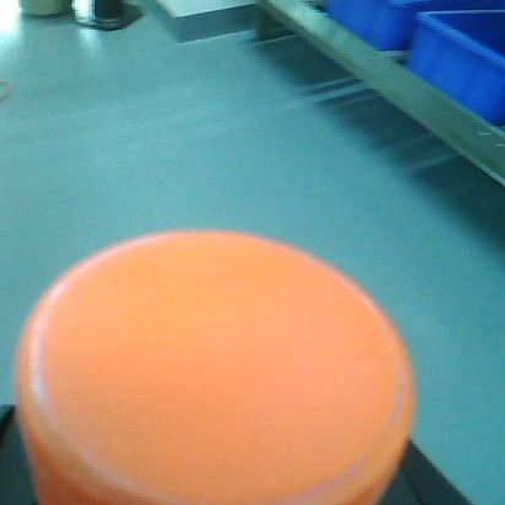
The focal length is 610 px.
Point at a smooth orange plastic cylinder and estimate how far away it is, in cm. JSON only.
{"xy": [216, 387], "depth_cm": 7.5}
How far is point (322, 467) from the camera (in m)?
0.068
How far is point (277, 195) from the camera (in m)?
1.960
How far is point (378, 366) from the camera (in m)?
0.078
